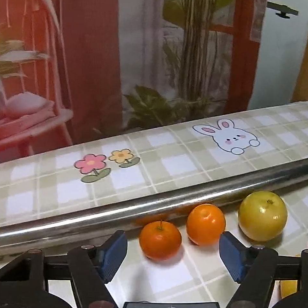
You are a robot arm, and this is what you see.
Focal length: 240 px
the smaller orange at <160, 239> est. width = 34 mm
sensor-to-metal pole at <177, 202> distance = 208 mm
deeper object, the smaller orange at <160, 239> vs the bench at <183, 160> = the bench
